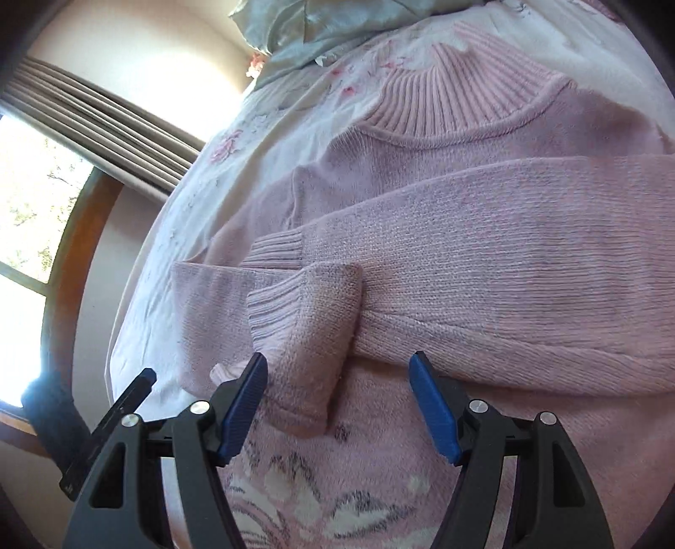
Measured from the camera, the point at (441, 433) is 7 cm away.
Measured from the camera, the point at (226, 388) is 9 cm away.
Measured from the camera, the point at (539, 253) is 10 cm away.
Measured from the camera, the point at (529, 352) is 9 cm away.
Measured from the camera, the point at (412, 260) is 14 cm away.
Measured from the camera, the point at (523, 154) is 11 cm away.
